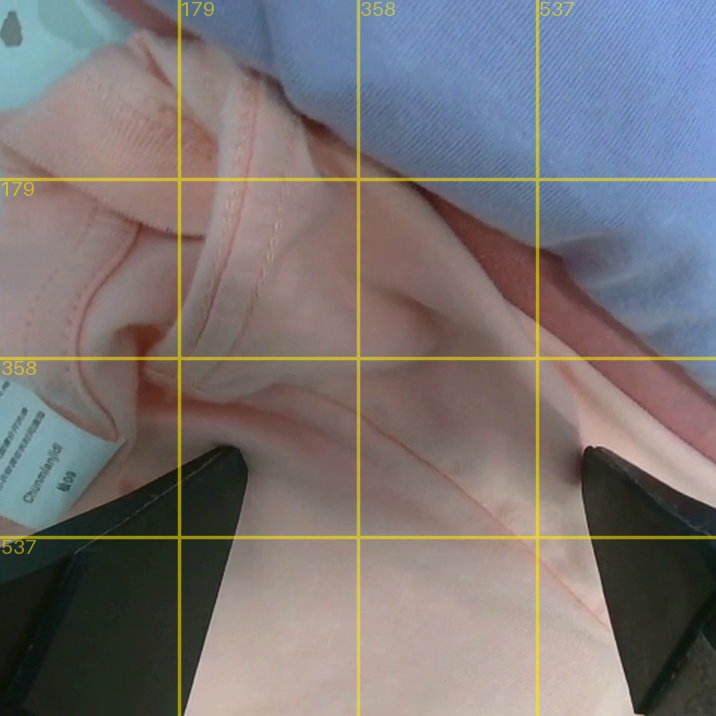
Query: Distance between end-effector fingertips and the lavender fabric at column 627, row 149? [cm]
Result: 8.9 cm
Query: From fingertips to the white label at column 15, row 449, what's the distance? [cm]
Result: 8.5 cm
